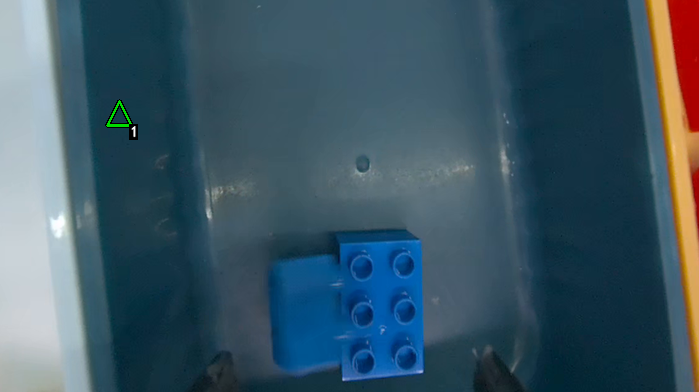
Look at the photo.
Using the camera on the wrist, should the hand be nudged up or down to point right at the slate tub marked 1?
up
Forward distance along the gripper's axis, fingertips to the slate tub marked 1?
47 mm
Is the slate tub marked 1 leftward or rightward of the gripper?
left
